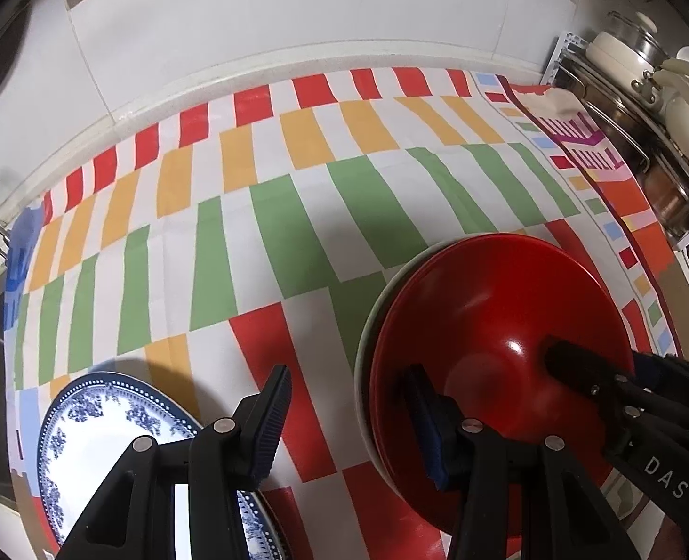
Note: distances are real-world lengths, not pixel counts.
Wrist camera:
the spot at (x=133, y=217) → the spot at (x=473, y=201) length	29.3 cm
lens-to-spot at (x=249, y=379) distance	14.9 cm
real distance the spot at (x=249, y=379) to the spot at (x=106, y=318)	13.1 cm
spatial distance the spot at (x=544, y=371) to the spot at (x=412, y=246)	11.5 cm
